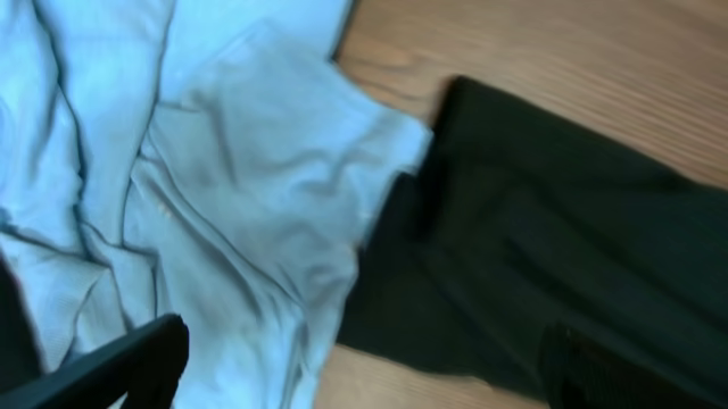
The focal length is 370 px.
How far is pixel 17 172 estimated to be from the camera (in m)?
0.193

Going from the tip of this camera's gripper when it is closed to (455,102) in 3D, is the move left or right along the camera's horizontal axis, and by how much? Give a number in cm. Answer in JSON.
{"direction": "right", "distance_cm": 5.7}

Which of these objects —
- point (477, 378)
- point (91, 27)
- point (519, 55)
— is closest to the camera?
point (91, 27)

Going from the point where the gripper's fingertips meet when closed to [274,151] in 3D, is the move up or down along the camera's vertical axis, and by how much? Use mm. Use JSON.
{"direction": "up", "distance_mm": 66}

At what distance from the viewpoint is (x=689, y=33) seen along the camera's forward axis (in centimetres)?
23.6

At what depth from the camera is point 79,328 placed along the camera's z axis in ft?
0.688

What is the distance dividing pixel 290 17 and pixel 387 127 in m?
0.083

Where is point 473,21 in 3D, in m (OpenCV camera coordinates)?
(0.068, -0.116, 0.230)

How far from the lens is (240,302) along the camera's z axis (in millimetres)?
235

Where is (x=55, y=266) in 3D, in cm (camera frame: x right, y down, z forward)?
(-17.3, 3.4, 20.4)

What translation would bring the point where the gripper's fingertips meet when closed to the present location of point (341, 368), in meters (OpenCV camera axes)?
(-0.016, 0.084, 0.170)

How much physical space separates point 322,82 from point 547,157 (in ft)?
0.502

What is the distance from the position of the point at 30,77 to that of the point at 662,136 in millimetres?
378

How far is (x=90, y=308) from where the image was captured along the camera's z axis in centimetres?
21.0

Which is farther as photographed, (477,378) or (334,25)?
(477,378)

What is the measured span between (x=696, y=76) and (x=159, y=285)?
366 mm

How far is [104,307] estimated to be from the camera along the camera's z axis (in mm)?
212

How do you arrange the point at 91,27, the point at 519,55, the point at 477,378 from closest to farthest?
1. the point at 91,27
2. the point at 519,55
3. the point at 477,378

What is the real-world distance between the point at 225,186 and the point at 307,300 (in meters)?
0.088

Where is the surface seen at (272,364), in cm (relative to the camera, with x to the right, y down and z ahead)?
(-6.2, 10.6, 24.6)

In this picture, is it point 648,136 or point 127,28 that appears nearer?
point 127,28

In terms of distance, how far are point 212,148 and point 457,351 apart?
0.667 ft

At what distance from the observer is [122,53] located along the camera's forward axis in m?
0.196

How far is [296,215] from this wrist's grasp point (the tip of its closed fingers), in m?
0.140

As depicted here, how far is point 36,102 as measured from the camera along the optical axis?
0.191 metres

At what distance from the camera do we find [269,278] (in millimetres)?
236

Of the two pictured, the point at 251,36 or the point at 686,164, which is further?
the point at 686,164
